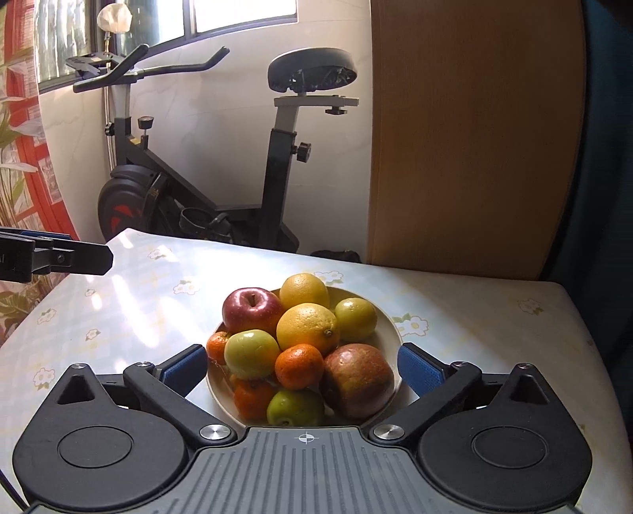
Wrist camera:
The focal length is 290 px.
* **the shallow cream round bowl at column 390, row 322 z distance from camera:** 302 millimeters
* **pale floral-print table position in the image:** column 119, row 305
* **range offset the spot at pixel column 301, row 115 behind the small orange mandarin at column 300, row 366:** 694 millimeters
